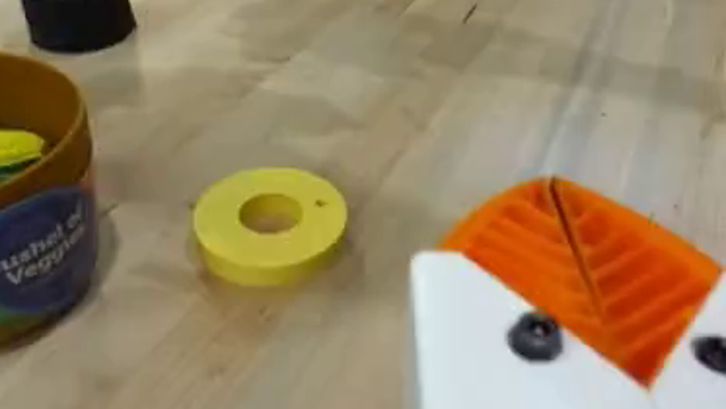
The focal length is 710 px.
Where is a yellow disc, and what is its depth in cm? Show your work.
Position in the image: (269, 213)
Opposite edges: (193, 226), (345, 226)
Size in the image = 345 − 193 = 152 px
Actual size ≈ 8.6 cm
Depth = focal length × actual size / size in the image = 710 × 8.6 / 152 = 40.2 cm
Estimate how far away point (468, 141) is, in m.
0.51
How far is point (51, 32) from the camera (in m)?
0.58
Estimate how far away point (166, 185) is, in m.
0.45
